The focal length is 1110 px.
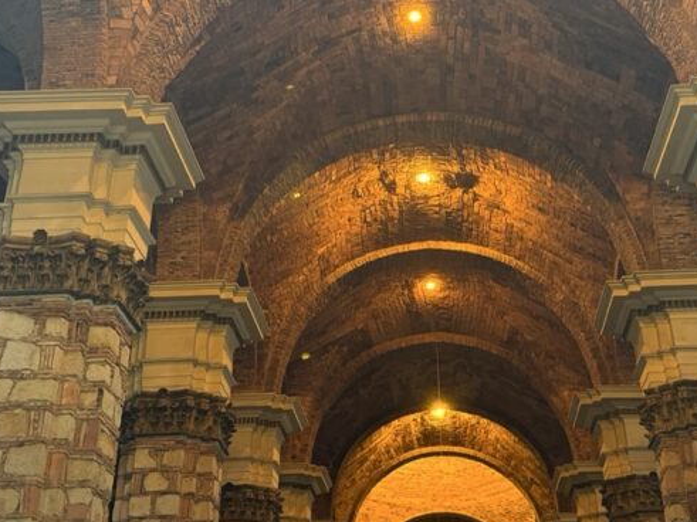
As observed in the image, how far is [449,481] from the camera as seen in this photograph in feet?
118

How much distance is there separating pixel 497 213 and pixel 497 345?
5.44 metres

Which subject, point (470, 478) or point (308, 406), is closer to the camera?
point (308, 406)

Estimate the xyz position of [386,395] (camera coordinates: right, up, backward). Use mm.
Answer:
(901, -3108, -26195)

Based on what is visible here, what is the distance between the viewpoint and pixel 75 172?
385 inches

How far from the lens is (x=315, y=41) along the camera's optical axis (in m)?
13.9

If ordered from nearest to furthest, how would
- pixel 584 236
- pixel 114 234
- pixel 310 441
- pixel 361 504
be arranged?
1. pixel 114 234
2. pixel 584 236
3. pixel 310 441
4. pixel 361 504

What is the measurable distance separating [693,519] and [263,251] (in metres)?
8.47

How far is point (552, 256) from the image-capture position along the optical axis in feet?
61.5

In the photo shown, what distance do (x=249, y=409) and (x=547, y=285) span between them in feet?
18.5

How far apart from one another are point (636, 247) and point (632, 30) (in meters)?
3.13

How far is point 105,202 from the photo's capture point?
975cm

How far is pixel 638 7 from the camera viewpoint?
35.7 feet

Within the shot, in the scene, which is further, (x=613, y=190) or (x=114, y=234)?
(x=613, y=190)

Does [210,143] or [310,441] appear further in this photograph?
[310,441]

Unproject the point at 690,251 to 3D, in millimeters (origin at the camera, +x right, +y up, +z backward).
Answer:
(4277, 118, -13846)

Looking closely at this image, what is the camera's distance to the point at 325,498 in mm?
26315

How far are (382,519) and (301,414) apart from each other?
17616mm

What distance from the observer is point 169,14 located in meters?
11.0

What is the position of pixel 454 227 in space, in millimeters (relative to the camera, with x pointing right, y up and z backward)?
(1900, 601, -19819)

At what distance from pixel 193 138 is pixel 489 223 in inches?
271

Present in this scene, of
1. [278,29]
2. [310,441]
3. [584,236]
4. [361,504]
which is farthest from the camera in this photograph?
[361,504]

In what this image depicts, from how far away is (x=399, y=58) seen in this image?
1469 cm
